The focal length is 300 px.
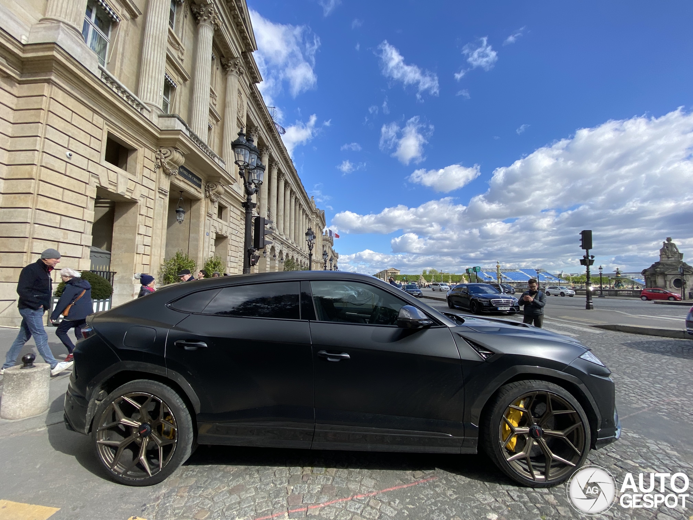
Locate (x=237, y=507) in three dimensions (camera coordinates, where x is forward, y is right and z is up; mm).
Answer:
(2025, -727, -1644)

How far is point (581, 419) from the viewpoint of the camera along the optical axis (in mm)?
2287

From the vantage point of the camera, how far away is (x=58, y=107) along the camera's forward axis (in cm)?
909

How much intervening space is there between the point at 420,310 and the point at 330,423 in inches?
43.6

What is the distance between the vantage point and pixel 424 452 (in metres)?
2.25

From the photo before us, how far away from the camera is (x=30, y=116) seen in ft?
28.7

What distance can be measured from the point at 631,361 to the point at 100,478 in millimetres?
7963

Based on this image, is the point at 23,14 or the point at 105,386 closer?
the point at 105,386

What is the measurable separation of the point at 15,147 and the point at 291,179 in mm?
43654

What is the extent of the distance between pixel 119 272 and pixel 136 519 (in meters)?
13.1

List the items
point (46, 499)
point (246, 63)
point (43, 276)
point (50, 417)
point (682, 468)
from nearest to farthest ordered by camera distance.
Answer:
point (46, 499) → point (682, 468) → point (50, 417) → point (43, 276) → point (246, 63)

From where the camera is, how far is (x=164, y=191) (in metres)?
14.0

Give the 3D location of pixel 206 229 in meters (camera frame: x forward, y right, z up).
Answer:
(18.34, -8.44, 1.82)

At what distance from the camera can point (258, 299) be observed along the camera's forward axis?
2.50 m

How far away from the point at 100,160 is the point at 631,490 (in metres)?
14.5

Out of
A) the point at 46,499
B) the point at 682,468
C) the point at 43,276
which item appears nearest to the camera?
the point at 46,499

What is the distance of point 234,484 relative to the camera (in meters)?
2.26

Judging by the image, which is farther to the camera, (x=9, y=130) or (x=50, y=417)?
(x=9, y=130)

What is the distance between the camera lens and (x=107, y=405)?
2311 mm

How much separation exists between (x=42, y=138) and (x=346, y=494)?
39.8 feet

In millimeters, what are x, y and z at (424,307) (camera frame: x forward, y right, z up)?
(2590, 667, -402)

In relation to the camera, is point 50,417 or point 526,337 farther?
point 50,417

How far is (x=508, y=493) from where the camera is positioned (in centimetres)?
218
